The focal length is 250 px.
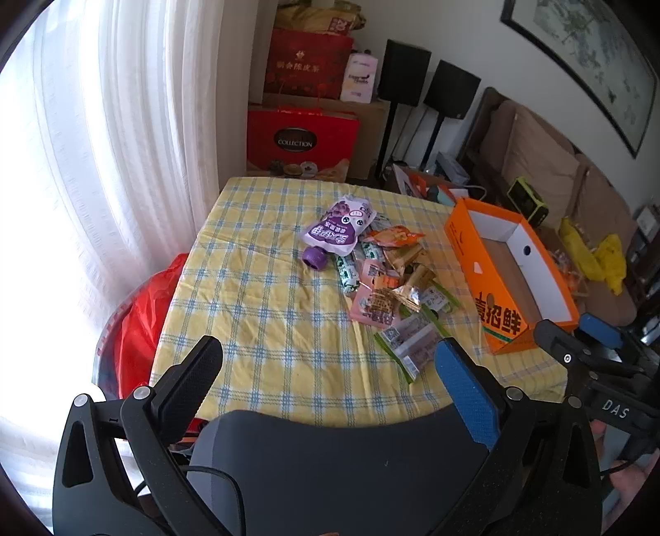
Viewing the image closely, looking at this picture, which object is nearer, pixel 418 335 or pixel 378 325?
pixel 418 335

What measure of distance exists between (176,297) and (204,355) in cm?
22.0

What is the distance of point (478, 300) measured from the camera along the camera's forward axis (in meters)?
0.32

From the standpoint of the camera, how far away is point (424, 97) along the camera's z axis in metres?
0.86

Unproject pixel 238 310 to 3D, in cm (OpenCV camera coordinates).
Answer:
(-9.8, 4.9, 26.5)

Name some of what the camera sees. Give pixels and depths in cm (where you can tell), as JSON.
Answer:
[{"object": "yellow checked tablecloth", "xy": [256, 297], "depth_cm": 28.0}, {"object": "white curtain", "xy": [103, 165]}, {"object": "purple spouted pouch", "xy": [338, 231], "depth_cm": 32.8}]

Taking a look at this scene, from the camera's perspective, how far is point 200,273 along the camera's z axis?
11.37 inches

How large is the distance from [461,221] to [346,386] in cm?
30.2

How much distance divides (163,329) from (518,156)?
47.87 inches

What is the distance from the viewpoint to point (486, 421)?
0.06m

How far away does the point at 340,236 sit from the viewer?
0.32m

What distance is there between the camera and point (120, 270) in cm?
36.2

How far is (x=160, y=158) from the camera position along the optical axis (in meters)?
0.30

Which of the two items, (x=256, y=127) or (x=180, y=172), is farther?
(x=256, y=127)

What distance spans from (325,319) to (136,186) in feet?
1.21

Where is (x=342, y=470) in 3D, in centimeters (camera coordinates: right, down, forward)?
(1.1, 15.9, 15.0)

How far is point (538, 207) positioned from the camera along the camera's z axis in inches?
20.76

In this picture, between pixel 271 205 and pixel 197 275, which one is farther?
pixel 271 205
